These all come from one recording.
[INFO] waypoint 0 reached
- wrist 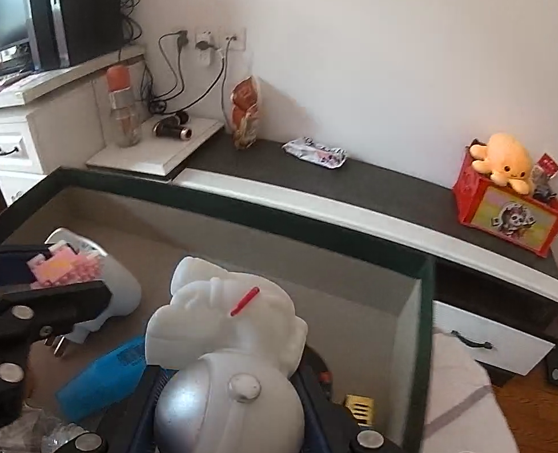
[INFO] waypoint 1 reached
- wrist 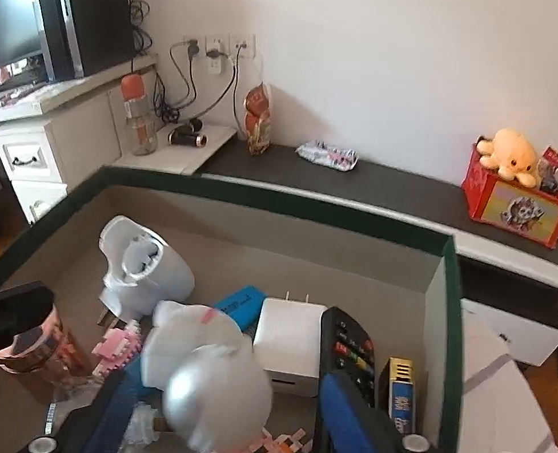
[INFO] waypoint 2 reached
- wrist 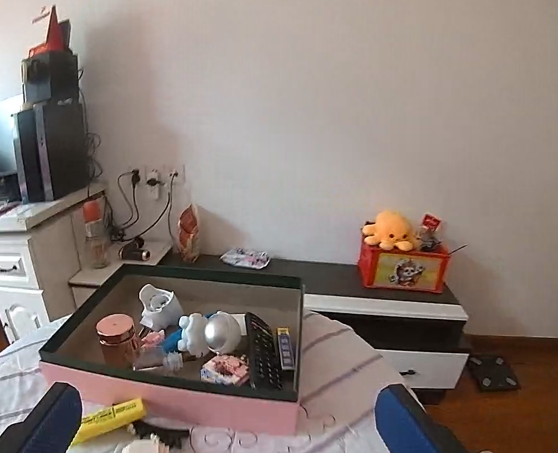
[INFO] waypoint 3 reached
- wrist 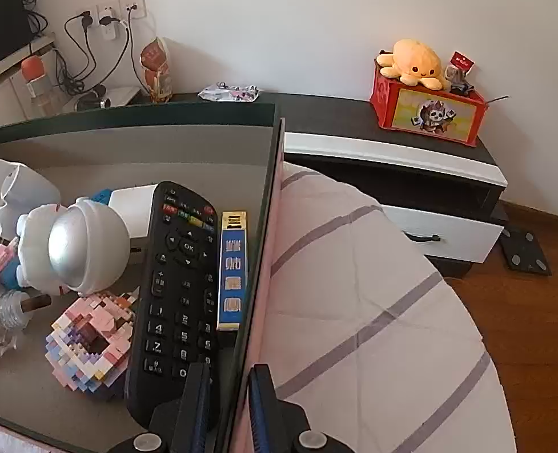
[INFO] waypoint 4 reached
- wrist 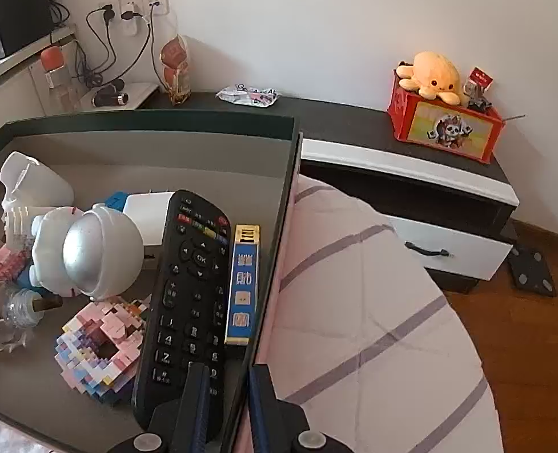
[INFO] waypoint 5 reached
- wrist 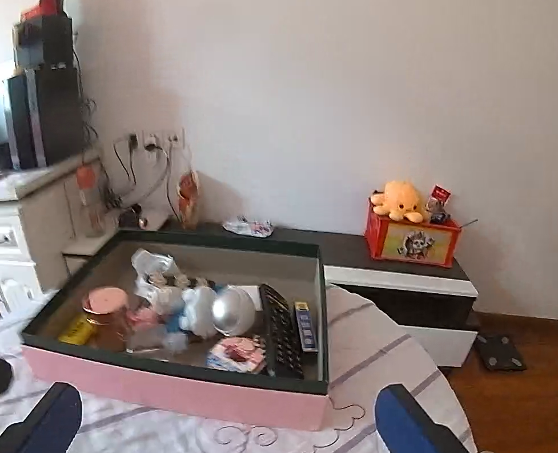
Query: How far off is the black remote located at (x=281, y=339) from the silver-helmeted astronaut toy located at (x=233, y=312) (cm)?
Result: Roughly 5.3 cm in a straight line.
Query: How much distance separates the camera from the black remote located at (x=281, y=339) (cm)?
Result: Its depth is about 32.1 cm.
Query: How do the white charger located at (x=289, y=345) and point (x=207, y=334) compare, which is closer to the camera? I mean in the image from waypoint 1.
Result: It's point (x=207, y=334).
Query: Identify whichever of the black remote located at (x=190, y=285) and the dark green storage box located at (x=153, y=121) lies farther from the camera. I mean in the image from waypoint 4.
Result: That would be the dark green storage box.
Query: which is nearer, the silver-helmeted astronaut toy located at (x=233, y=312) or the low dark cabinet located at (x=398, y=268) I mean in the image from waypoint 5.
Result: It's the silver-helmeted astronaut toy.
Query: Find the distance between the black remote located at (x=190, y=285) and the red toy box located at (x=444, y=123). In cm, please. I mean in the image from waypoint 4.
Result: 98.1 cm or so.
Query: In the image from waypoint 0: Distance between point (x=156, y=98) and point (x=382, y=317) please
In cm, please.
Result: roughly 121.3 cm
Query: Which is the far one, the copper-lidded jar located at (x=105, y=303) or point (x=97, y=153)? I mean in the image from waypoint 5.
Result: Point (x=97, y=153) is the more distant one.
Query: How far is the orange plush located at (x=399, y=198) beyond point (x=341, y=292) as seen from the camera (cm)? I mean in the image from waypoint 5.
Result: By about 72.1 cm.
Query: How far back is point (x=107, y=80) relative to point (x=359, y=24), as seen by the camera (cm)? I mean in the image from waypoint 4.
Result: 18.1 cm more distance.
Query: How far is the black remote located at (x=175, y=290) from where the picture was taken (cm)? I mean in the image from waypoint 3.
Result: It's 16.2 cm away.
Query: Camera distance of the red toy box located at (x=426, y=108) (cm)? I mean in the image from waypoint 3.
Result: Roughly 93.3 cm from the viewpoint.
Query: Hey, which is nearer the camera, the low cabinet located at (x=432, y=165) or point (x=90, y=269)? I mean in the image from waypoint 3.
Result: Point (x=90, y=269) is closer to the camera.
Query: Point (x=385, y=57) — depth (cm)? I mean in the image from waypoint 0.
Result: Point (x=385, y=57) sits about 93.3 cm away.
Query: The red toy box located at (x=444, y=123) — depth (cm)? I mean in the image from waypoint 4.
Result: Somewhere near 92.2 cm.
